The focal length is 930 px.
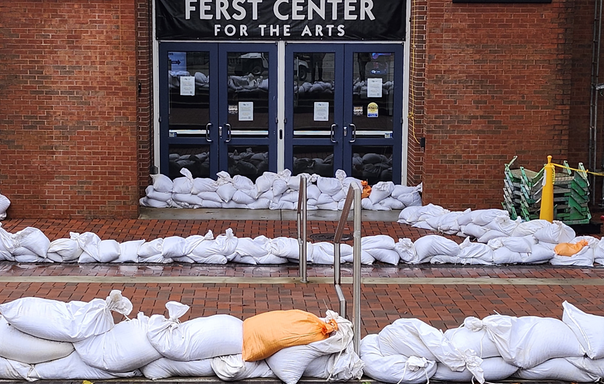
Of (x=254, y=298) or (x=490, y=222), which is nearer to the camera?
(x=254, y=298)

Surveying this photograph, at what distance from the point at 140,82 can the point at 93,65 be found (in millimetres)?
833

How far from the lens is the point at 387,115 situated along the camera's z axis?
14031 millimetres

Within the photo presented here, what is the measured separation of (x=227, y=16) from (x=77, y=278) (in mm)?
5673

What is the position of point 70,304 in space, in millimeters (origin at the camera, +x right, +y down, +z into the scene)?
(-1602, 779, 6424)

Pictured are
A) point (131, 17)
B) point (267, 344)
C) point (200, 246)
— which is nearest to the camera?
point (267, 344)

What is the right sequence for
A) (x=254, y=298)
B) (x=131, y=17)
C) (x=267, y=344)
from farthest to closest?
(x=131, y=17) → (x=254, y=298) → (x=267, y=344)

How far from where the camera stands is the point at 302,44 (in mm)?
13795

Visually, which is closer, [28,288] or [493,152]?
[28,288]

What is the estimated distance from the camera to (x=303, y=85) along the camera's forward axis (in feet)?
45.7

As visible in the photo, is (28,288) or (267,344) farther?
(28,288)

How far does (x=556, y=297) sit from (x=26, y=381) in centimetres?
487

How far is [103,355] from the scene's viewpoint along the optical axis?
6193 millimetres

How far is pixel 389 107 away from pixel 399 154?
724 mm

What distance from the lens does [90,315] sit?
247 inches

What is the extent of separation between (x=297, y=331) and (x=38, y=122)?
7.16 meters

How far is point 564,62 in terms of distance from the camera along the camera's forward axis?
1245 cm

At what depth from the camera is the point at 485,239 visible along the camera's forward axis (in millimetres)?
11008

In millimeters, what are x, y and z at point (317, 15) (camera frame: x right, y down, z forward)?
(232, -2565, 13608)

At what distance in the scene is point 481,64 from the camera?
1241cm

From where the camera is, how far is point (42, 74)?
1211 cm

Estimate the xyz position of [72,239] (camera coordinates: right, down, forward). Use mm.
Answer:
(-2493, 513, 10108)

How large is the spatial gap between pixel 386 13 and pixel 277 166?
2.77 m
